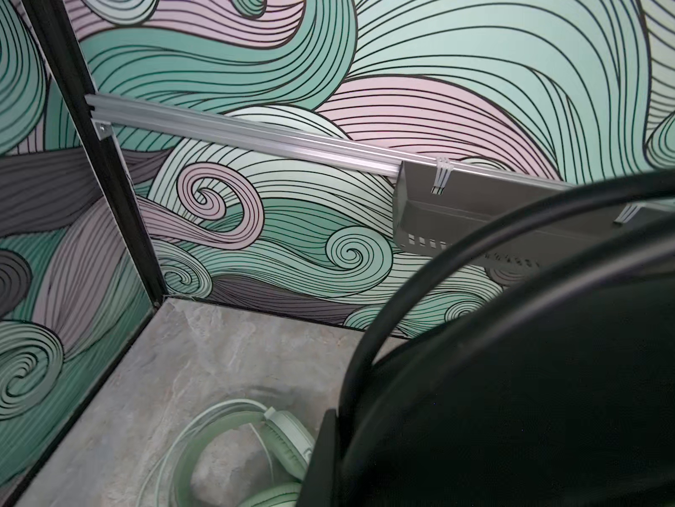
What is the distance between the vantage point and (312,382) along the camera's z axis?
561 millimetres

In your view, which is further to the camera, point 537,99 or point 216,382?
point 216,382

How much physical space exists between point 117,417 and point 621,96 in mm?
869

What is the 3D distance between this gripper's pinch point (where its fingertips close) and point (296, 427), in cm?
37.2

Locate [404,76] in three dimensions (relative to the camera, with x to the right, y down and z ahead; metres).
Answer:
(0.090, -0.222, 0.386)

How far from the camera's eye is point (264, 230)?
57.3 centimetres

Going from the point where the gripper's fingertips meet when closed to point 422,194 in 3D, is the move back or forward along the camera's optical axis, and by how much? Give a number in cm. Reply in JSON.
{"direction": "forward", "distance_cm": 34.0}

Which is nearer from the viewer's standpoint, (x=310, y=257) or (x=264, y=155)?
(x=264, y=155)

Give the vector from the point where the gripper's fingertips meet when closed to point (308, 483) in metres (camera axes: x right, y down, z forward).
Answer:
(-0.008, -0.003, -0.027)

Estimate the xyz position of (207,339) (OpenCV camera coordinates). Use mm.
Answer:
(-276, 171, 606)

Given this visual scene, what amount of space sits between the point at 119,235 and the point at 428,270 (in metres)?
0.675

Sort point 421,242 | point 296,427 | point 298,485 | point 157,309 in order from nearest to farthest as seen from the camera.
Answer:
point 421,242
point 298,485
point 296,427
point 157,309

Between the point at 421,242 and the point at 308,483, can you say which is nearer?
the point at 308,483

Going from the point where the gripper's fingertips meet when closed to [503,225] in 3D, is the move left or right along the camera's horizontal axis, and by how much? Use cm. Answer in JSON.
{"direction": "right", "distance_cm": 3.9}

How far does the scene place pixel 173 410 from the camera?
498 mm

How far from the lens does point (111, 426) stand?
470 millimetres

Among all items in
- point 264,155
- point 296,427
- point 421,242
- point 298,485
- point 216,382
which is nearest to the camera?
point 421,242

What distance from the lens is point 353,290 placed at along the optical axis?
0.632 m

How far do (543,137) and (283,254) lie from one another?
0.479 meters

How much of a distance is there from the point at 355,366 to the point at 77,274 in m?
0.611

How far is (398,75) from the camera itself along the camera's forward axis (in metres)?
0.386

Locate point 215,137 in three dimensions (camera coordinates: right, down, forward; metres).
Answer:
(-0.183, -0.161, 0.434)

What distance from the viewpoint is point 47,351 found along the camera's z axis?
462mm

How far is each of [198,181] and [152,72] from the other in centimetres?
16.0

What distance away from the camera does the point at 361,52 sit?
1.238 ft

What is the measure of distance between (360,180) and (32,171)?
1.545 ft

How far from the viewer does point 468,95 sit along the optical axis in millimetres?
388
